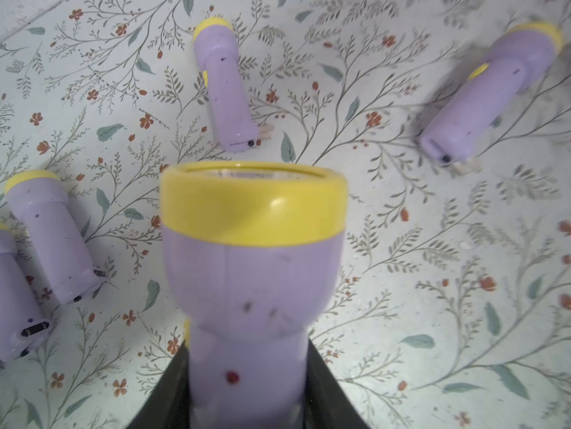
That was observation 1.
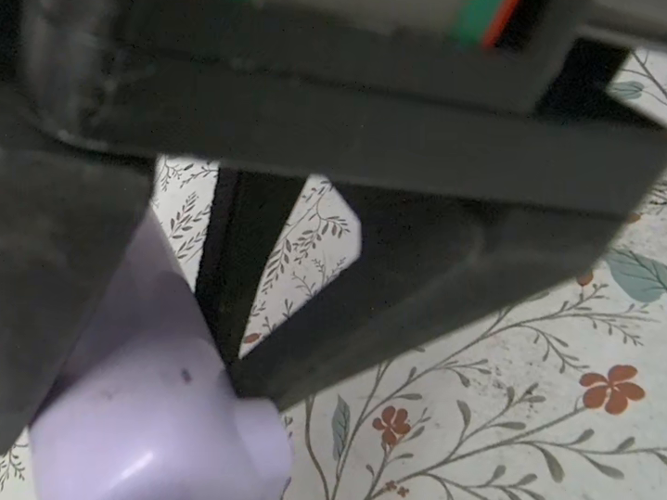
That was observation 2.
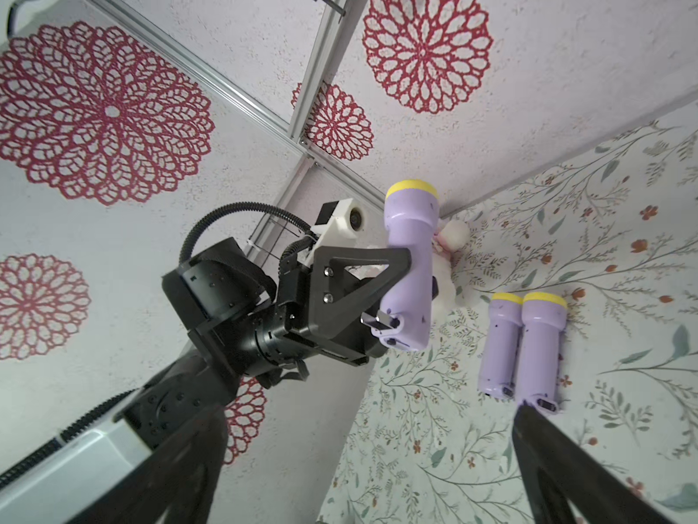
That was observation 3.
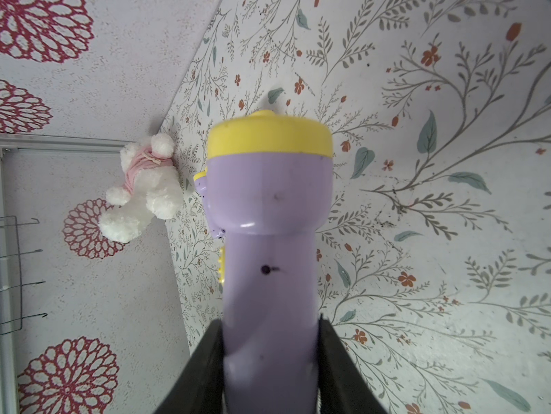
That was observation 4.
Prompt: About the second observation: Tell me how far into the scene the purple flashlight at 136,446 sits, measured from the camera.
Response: 3.4 in

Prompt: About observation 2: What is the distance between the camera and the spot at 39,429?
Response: 3.5 in

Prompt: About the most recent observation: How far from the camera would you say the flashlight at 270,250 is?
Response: 2.9 in

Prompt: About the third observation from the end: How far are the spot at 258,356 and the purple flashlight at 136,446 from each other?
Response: 0.9 in

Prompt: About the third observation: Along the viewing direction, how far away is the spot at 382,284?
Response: 7.6 in

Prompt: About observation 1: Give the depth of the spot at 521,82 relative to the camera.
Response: 9.0 in

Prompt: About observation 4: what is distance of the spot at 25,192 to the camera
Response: 23.1 in

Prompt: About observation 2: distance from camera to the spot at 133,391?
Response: 3.5 in

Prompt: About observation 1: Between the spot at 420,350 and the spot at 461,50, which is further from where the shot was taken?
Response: The spot at 461,50

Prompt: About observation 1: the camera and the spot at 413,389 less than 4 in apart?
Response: Nope

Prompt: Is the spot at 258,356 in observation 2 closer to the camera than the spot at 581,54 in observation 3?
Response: Yep

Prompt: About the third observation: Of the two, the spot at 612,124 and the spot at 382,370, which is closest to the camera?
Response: The spot at 612,124

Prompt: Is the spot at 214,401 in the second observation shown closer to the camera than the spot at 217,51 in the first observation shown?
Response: Yep

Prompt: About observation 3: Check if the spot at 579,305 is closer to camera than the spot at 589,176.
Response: Yep

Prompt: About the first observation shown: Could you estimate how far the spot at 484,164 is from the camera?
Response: 9.6 in

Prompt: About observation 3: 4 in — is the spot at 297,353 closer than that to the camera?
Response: Nope

